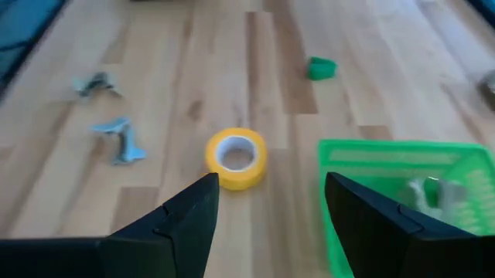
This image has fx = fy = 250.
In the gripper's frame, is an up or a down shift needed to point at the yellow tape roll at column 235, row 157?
down
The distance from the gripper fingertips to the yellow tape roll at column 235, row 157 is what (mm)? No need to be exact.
172
